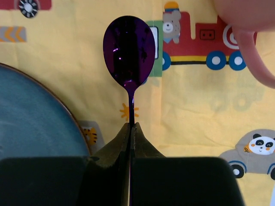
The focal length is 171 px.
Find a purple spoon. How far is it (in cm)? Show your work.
Pixel: (129, 51)
Opposite edges: (128, 16), (128, 112)
Apparent size = 112 - 16 = 96 px
True size ≈ 7.4 cm
Distance = focal length * true size / apparent size = 171 * 7.4 / 96 = 13.2 cm
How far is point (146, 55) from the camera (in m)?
0.124
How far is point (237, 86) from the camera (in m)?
0.167
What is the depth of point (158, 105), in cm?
17.3
